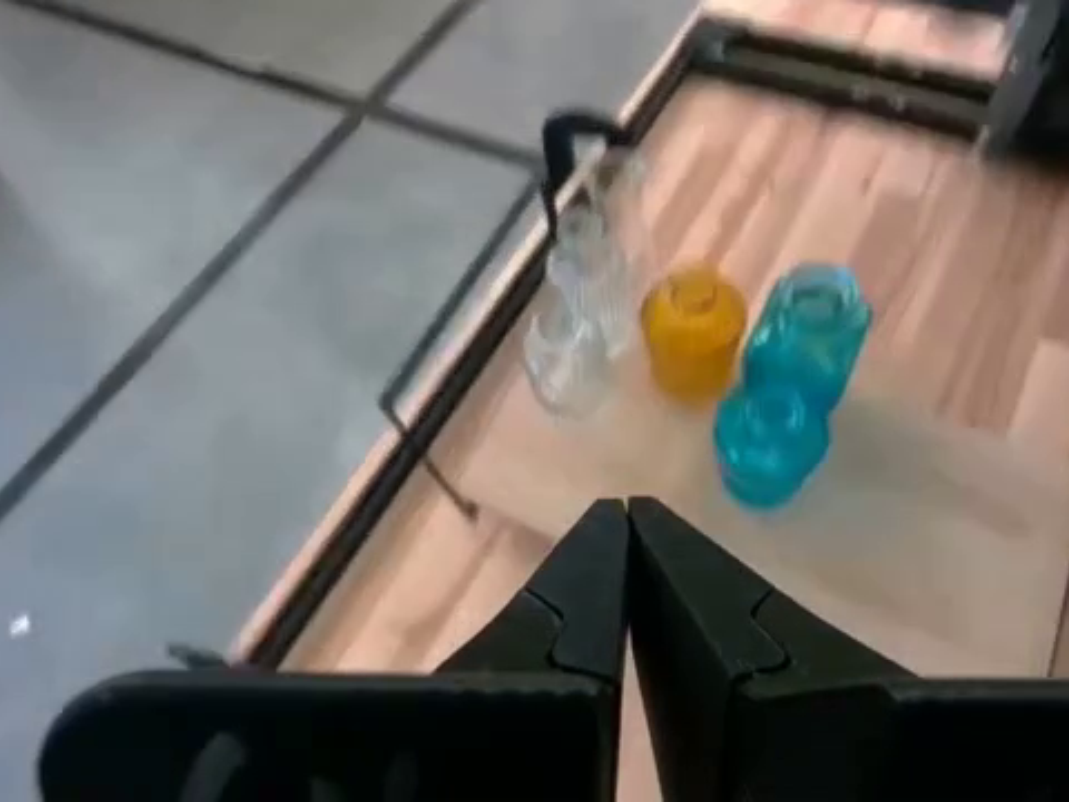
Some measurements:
camera to the yellow vase seen at (691,310) distance pls
[centimeters] Digits only.
Answer:
47.7
Set the gripper width for the yellow vase seen at (691,310): how wide is it? [centimeters] Digits only.
Answer:
6.6
